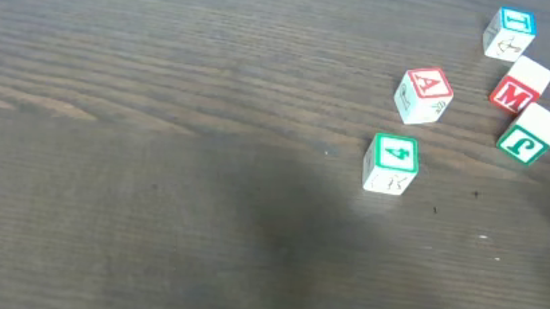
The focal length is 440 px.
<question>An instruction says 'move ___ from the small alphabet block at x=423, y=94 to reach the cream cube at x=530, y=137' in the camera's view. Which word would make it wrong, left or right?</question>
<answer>Left</answer>
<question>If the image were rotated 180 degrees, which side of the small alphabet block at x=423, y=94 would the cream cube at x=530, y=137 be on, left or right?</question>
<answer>Left</answer>
